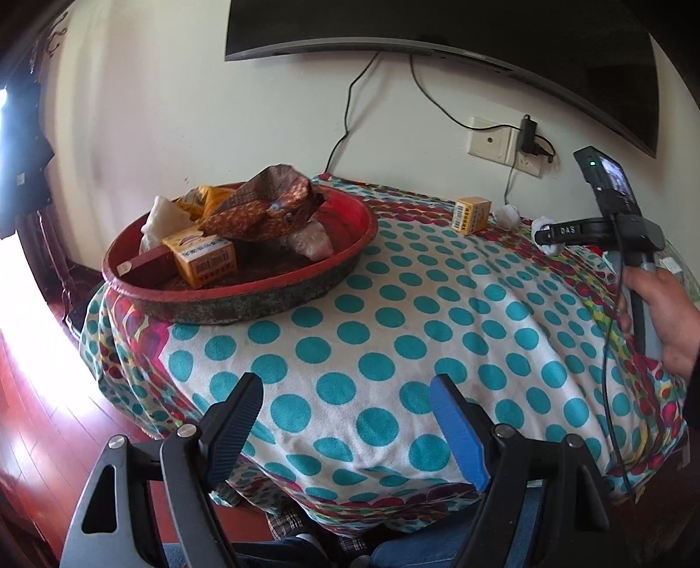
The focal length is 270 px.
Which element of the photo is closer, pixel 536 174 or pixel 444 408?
pixel 444 408

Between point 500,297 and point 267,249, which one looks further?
point 267,249

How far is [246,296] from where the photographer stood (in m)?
0.175

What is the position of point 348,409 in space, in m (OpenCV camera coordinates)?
(0.002, 0.063, 0.147)

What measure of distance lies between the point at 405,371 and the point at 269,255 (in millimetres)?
185

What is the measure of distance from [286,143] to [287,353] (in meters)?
0.537

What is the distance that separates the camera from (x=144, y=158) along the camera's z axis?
618 mm

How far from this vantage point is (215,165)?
0.597m

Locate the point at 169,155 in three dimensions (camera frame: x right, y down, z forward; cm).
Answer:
(-53.3, -44.3, 59.9)

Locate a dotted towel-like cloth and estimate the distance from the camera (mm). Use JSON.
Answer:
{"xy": [393, 331], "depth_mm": 201}

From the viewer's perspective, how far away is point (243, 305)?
182 millimetres

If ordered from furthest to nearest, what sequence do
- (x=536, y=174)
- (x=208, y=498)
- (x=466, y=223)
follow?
(x=536, y=174)
(x=466, y=223)
(x=208, y=498)

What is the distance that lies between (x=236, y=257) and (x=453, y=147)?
0.468 metres

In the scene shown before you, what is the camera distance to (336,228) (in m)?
0.342

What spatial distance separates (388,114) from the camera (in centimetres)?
44.3

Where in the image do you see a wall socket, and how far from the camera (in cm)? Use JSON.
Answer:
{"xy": [494, 142], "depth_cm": 40.8}

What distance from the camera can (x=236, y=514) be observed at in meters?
0.480

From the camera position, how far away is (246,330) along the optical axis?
19.1 cm
